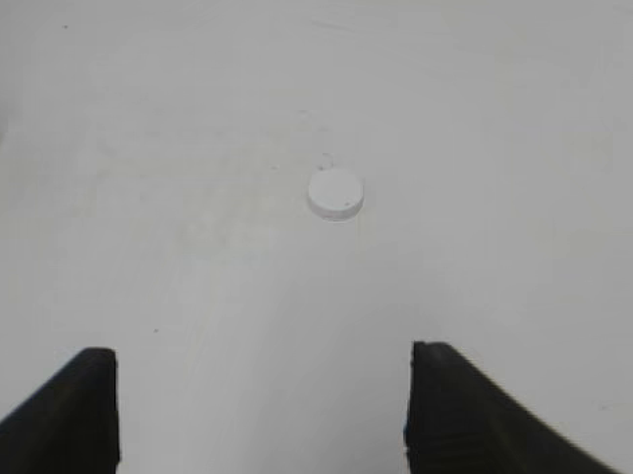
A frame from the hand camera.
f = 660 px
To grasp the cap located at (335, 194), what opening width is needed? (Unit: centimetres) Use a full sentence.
The true width of the cap located at (335, 194) is 4.0 centimeters.

